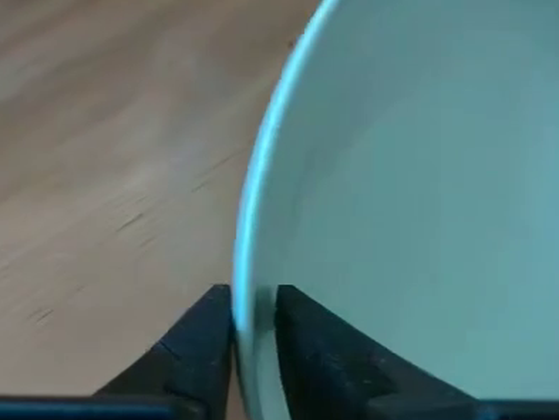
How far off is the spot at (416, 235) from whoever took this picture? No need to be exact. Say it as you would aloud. Twelve centimetres
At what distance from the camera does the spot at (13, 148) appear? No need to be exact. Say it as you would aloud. Nine centimetres
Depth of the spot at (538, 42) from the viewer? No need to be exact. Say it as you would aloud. Fourteen centimetres
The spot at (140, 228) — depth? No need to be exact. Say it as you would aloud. Eleven centimetres
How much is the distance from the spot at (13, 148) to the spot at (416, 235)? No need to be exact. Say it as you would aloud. Ten centimetres
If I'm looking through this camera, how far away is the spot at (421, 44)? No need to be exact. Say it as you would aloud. Twelve centimetres
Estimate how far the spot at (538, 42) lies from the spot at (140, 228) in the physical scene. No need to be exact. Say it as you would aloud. Twelve centimetres
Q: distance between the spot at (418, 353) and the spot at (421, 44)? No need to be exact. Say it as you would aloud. Eight centimetres
